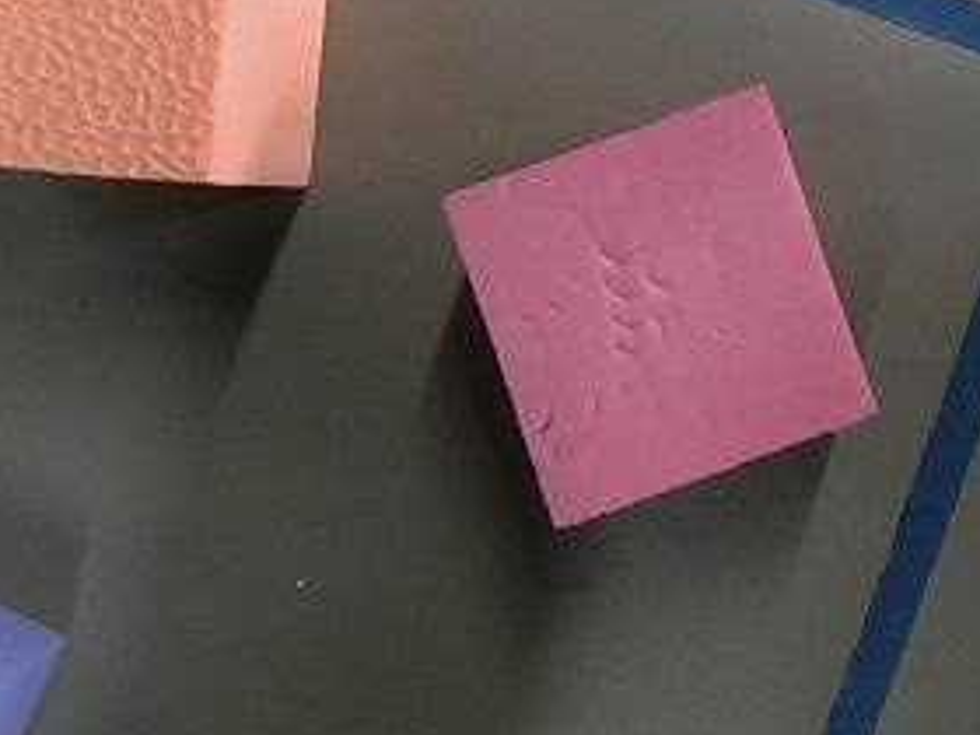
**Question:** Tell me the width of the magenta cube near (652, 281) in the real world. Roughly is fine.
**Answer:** Approximately 59 mm

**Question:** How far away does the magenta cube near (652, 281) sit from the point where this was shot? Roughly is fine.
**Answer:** Approximately 281 mm

